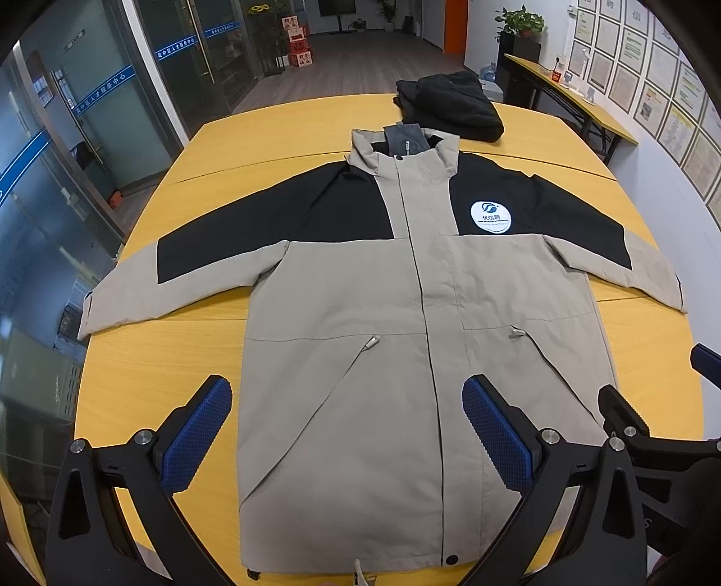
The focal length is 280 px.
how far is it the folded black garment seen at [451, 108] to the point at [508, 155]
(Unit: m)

Roughly 0.178 m.

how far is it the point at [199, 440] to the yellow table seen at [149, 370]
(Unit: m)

Roughly 0.377 m.

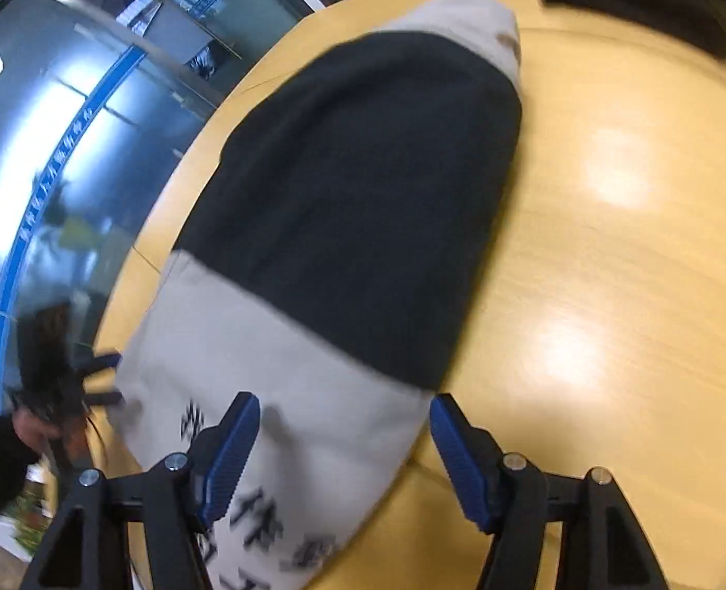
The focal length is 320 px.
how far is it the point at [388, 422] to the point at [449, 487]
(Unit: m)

Roughly 0.042 m.

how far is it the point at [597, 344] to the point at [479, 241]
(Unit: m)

Roughly 0.075 m.

